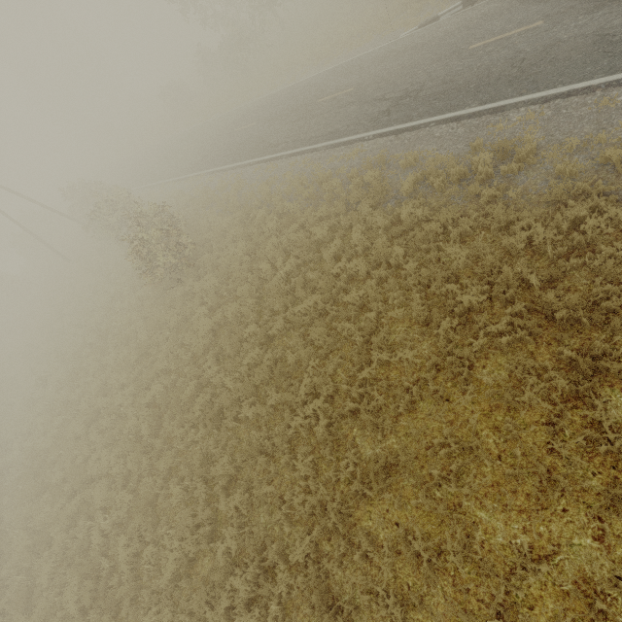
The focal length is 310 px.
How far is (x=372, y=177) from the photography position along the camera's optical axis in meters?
10.4

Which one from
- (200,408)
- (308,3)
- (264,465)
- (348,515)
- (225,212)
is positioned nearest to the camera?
(348,515)

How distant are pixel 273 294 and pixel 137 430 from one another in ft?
21.9

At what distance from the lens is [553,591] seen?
440cm

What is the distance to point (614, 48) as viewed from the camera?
26.7ft

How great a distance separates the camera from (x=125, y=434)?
35.2 feet

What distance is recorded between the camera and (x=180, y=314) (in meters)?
13.0

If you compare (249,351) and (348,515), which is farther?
(249,351)

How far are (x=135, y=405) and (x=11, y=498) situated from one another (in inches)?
287

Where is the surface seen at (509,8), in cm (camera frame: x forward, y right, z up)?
(1154, 737, 1123)

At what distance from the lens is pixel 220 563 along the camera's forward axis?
21.5ft

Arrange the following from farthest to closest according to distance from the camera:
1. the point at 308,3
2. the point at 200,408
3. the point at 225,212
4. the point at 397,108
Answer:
the point at 308,3 > the point at 225,212 > the point at 397,108 > the point at 200,408

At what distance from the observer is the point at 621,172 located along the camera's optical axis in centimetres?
663

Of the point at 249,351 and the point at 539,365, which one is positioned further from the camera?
the point at 249,351

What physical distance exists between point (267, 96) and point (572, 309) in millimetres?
22920

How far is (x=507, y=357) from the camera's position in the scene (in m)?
6.12

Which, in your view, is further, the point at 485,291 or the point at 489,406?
the point at 485,291
